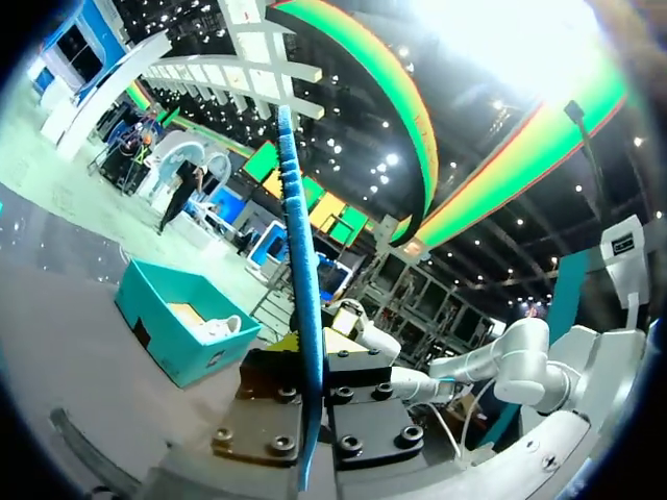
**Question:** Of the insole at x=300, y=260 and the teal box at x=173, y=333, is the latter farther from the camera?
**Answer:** yes

